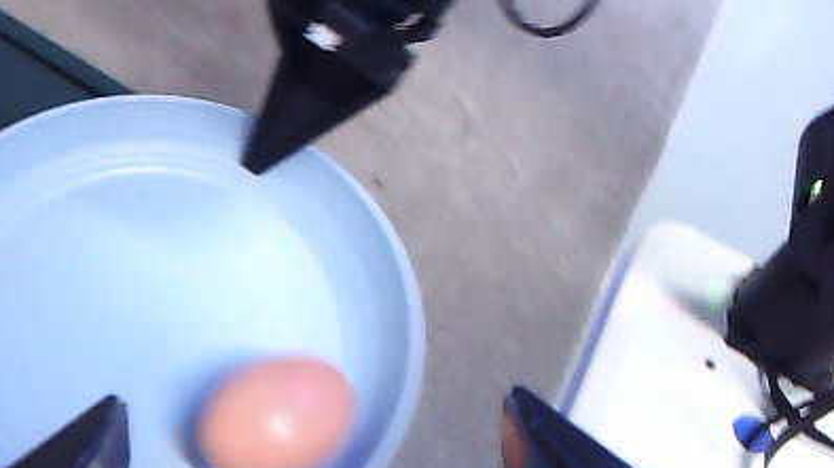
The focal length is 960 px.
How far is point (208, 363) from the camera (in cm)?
38.2
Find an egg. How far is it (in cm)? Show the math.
Pixel: (276, 420)
Edge pixels: (197, 420), (352, 420)
Apparent size = 352 - 197 = 155 px
Physical size ≈ 5.7 cm
Depth = focal length * physical size / apparent size = 960 * 5.7 / 155 = 35.3 cm
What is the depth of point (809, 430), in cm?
47.0
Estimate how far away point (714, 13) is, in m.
0.69
